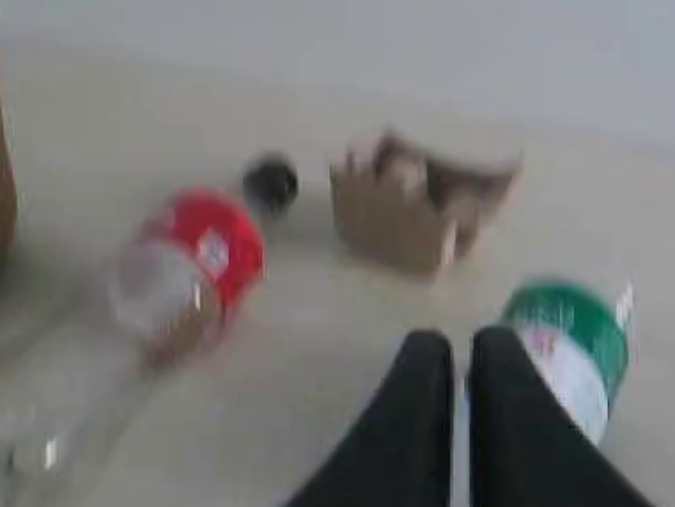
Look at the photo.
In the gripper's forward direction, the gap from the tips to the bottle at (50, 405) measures 9.0 inches.
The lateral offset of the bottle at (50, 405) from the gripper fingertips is 7.2 inches to the left.
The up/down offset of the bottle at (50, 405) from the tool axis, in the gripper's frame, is 6.6 inches down.
